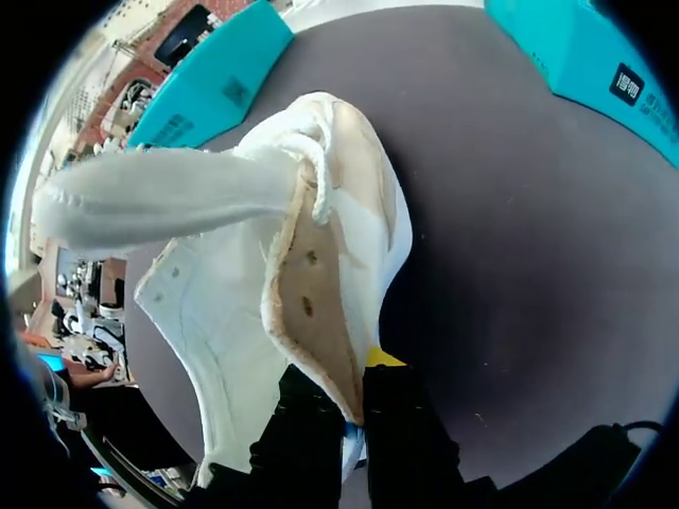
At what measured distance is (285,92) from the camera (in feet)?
0.776

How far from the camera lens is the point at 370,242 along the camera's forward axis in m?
0.101

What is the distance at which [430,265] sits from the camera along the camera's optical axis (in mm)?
145

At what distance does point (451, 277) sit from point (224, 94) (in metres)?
0.355

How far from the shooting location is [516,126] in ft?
0.431

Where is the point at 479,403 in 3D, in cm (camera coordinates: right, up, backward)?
(8.7, -10.1, -11.6)

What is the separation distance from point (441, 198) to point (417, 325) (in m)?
0.091

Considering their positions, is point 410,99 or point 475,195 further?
point 410,99

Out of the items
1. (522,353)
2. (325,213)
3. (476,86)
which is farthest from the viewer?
(476,86)

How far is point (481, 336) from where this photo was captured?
12.6 cm

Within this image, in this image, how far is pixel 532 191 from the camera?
0.124 m

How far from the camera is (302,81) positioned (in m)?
0.230

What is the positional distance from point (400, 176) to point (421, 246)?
58 millimetres

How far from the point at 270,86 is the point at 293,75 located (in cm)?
4.6

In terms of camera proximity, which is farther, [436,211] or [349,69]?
[349,69]

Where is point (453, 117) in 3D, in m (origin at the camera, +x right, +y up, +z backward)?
(0.086, 0.126, -0.153)

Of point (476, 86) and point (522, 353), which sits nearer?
point (522, 353)

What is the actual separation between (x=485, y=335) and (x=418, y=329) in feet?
0.155

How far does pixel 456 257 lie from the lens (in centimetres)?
14.0

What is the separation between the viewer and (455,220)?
0.143 metres

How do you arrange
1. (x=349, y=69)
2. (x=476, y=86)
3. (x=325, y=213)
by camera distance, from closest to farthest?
(x=325, y=213)
(x=476, y=86)
(x=349, y=69)

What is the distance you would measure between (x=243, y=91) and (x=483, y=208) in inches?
14.04

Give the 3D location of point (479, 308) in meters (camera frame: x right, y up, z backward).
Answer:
(0.082, -0.031, -0.129)
